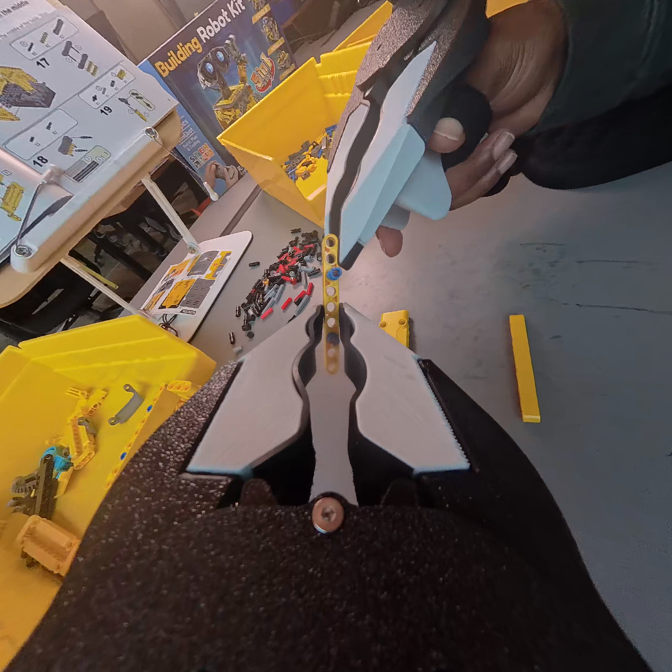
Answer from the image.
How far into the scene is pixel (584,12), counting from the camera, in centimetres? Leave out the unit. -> 14.7
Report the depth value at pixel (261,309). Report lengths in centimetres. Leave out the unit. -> 32.6
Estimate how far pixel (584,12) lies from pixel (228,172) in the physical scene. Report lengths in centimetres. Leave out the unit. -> 62.1
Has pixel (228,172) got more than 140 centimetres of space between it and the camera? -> no
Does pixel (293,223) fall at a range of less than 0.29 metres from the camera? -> no
